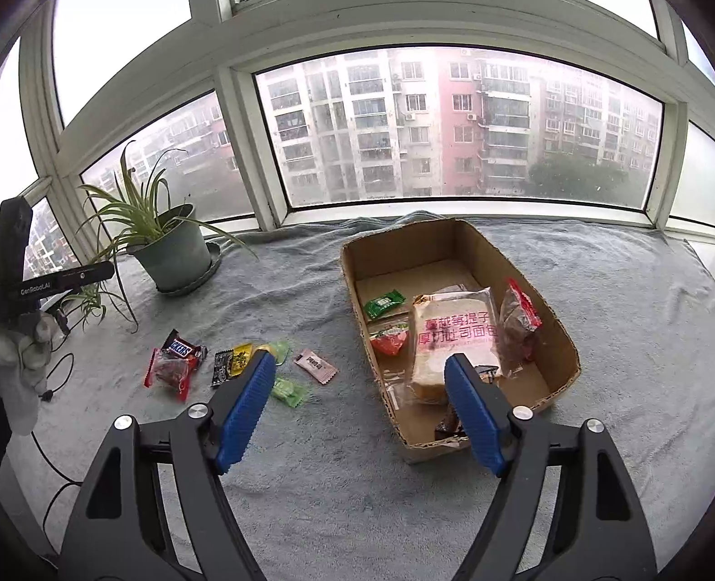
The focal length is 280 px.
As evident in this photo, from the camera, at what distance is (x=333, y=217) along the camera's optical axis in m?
0.486

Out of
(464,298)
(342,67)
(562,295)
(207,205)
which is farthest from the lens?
(207,205)

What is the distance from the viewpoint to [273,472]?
202 millimetres

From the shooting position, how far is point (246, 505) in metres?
0.177

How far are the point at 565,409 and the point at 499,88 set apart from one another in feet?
1.469

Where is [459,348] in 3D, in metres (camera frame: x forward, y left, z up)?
(0.226, -0.088, -0.050)

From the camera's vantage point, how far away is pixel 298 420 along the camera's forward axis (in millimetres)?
240

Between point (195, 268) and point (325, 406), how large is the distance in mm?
331

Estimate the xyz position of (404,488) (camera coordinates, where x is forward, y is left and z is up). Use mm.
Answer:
(181, -38, -159)

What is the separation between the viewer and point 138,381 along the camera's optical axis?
0.287 m

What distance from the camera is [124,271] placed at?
0.538 meters

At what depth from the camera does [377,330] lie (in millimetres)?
300

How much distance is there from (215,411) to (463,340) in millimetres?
208

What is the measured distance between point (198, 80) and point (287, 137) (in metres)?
0.197

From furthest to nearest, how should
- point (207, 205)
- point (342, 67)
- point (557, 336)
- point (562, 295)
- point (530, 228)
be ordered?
point (207, 205) → point (530, 228) → point (342, 67) → point (562, 295) → point (557, 336)

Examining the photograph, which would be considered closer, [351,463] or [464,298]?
[351,463]

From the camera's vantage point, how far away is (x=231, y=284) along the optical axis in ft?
1.345

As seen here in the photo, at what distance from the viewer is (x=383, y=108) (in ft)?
1.220

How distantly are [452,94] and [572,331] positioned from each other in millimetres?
376

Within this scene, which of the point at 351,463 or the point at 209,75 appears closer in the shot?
the point at 351,463

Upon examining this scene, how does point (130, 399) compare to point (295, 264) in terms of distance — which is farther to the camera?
point (295, 264)

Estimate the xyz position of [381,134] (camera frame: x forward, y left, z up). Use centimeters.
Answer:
(40.6, -3.9, 25.4)

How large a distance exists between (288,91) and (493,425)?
0.490m
